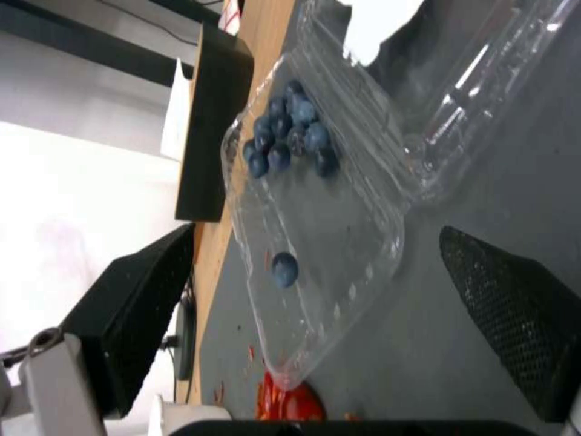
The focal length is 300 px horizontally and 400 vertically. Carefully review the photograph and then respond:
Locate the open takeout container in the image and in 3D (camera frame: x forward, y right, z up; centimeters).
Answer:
(315, 242), at (24.3, 1.9, -1.3)

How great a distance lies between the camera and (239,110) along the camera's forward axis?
44.6cm

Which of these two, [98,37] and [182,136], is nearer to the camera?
[182,136]

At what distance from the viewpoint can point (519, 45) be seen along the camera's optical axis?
11.7cm

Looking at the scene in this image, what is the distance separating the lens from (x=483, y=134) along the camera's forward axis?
127 millimetres

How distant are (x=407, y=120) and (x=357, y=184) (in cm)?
4.6

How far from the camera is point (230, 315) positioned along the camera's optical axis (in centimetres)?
42.5

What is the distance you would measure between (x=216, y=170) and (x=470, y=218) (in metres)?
0.407

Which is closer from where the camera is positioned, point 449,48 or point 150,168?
point 449,48

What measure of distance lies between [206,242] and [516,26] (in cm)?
56.9

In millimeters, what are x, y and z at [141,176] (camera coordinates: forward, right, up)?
(584, -297, 67)

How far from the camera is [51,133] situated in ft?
1.692

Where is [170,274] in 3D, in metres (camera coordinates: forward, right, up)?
(0.098, -0.040, -0.013)

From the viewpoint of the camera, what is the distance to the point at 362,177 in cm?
19.7

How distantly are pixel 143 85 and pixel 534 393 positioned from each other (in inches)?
32.39

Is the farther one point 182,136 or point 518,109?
point 182,136

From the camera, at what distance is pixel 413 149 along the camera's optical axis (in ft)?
0.526

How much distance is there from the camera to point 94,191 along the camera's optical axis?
0.582 metres
